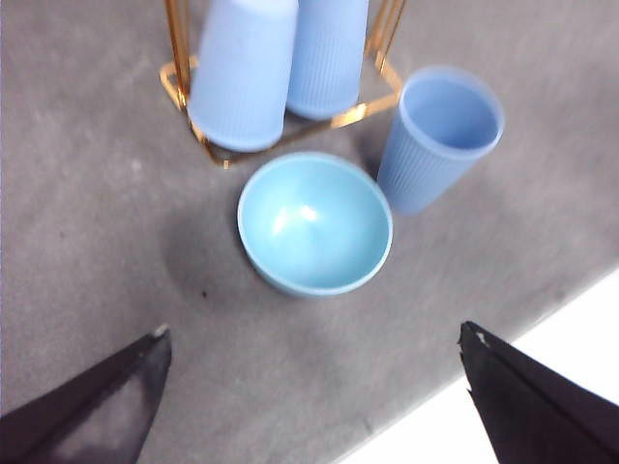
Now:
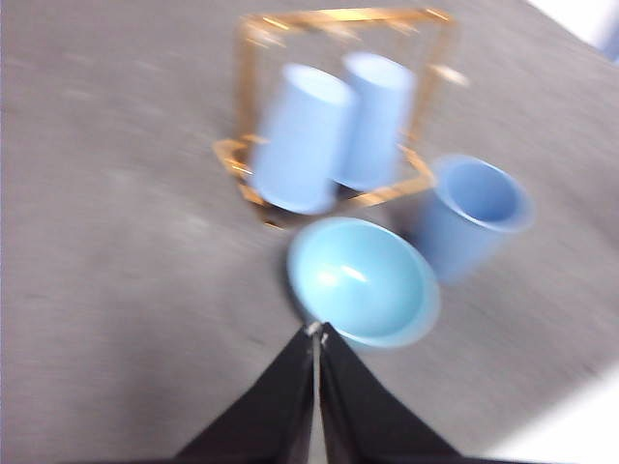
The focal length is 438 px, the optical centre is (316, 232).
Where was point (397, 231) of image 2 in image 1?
[361, 159]
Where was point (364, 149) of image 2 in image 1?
[315, 70]
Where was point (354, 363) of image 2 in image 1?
on the gripper
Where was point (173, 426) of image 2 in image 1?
hidden
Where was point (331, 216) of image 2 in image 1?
[289, 147]
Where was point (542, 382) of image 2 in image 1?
[511, 312]
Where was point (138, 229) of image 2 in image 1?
[70, 178]
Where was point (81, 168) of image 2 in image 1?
[0, 110]
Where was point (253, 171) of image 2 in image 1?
[187, 103]
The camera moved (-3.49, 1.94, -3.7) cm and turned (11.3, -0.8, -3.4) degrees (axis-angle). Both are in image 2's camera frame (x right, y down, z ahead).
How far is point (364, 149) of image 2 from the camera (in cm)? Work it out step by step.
Same point in image 1: (315, 70)
Lens distortion: small
Without the rotation = (315, 70) rotated by (-11.3, 0.8, 3.4) degrees = (328, 163)
Shift in x = 328 − 364 = -36 px
Pixels from centre = 328 − 316 = 12 px
Depth = (focal length × move right − pixels from centre × move ahead) ÷ shift = (438 × (-3.49) − 12 × (-3.7)) ÷ (-36) = (-1528.62 − (-44.4)) ÷ (-36) = -1484.22 ÷ (-36) = 41.2 cm
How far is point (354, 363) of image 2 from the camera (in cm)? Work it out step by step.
Same point in image 1: it moves with the camera, so can't triangulate
Depth ≈ 9.7 cm
